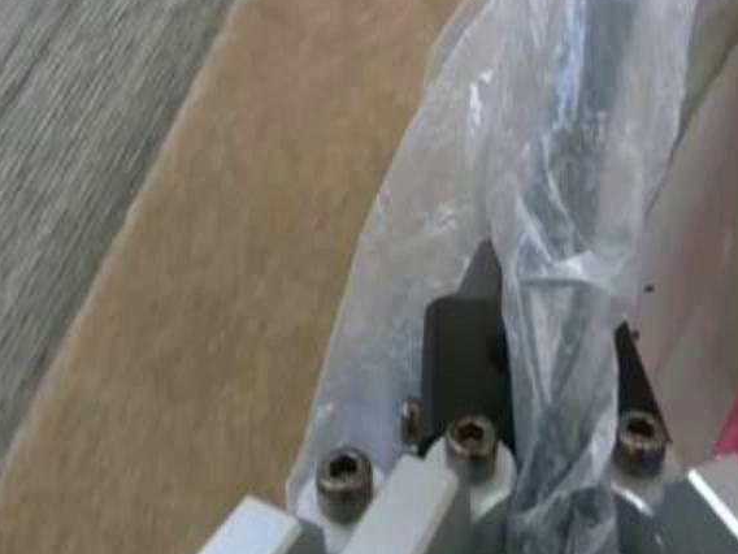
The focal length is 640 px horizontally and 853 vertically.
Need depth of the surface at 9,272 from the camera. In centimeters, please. 44 cm
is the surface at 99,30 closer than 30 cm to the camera No
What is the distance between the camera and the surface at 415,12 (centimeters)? 54 cm
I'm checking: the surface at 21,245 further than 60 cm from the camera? No
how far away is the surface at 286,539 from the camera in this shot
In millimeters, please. 79 mm
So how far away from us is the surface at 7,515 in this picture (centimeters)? 38 cm
